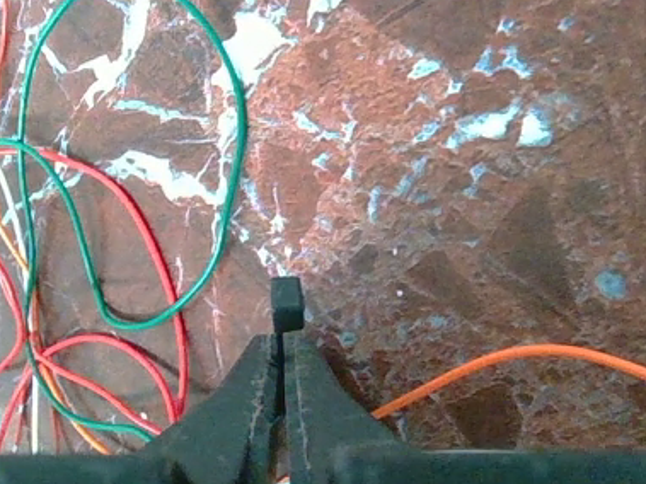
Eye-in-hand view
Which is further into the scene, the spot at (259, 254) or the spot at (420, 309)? The spot at (259, 254)
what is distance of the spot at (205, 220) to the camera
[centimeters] About 16.5 centimeters
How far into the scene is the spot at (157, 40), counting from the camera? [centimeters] About 17.1 centimeters
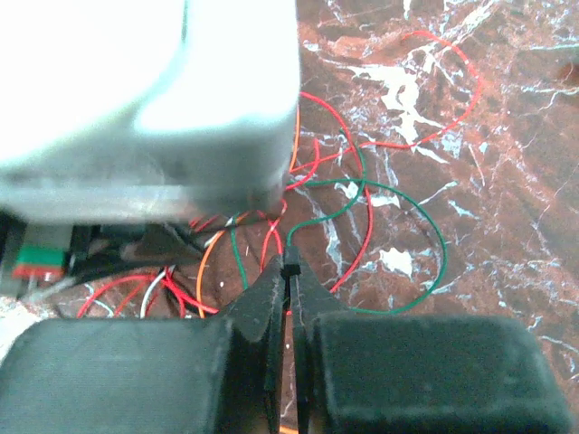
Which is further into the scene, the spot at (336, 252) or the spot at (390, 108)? The spot at (390, 108)
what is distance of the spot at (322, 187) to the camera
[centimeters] About 22.0 centimeters
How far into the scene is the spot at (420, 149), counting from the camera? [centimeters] About 23.5 centimeters
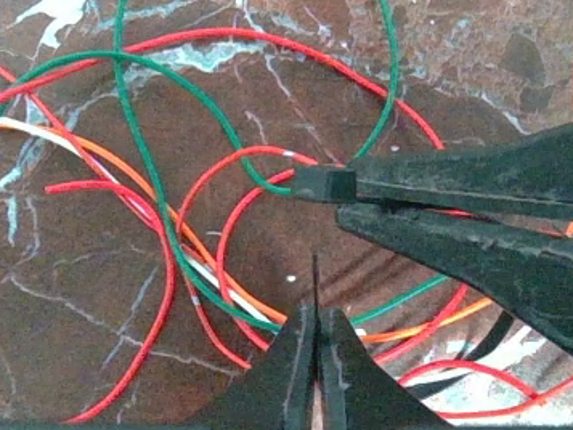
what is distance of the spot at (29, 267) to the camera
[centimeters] About 16.3 centimeters
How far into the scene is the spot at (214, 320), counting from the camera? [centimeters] About 16.7 centimeters
